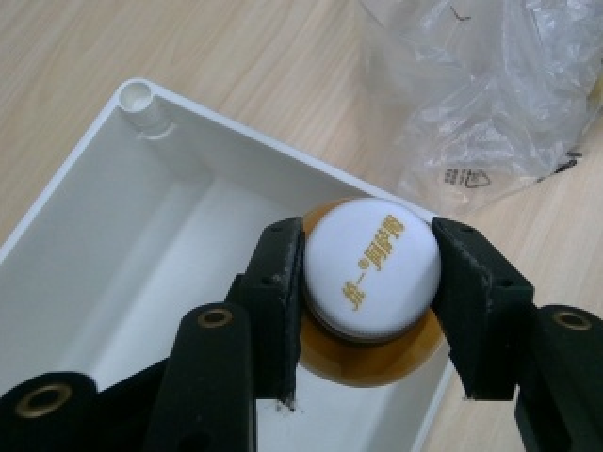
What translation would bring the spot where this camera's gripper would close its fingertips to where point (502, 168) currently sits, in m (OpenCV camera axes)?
(0.097, -0.040, 0.113)

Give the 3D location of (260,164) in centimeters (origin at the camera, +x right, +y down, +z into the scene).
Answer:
(-2.1, -3.2, 21.8)

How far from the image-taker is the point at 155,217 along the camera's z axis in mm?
267

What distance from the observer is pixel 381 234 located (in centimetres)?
9.1

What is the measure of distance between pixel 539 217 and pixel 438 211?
6.5cm

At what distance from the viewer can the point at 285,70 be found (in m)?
0.29

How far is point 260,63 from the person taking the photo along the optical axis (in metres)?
0.30

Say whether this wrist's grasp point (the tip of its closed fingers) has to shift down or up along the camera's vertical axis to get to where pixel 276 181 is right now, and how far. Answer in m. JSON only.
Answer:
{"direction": "up", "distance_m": 0.032}

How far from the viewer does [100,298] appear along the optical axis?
0.833ft

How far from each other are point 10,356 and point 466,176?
277 millimetres

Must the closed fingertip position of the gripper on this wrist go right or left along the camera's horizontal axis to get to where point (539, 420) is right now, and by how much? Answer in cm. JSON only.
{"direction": "right", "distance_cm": 2.1}

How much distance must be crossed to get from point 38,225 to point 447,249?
0.610ft

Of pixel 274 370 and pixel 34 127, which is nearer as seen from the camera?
pixel 274 370

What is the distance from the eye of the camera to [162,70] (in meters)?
0.30

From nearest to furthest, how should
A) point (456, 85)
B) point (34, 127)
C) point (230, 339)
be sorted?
1. point (230, 339)
2. point (456, 85)
3. point (34, 127)

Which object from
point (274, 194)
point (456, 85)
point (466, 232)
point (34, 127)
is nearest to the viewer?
point (466, 232)

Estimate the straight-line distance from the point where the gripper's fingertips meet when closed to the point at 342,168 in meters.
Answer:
0.17

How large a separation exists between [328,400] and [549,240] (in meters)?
0.17

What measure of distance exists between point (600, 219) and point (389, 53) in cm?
17.0

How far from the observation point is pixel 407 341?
0.319ft

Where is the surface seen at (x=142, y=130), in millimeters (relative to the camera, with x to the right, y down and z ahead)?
(-83, -50, 222)

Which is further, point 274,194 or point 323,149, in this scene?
point 323,149

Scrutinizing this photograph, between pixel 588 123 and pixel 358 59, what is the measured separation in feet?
0.51

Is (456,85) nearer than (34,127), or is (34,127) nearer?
(456,85)

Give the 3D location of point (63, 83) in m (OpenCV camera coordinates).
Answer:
(-0.172, -0.103, 0.309)

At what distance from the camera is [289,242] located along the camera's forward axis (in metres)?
0.09

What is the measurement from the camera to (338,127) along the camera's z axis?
280mm
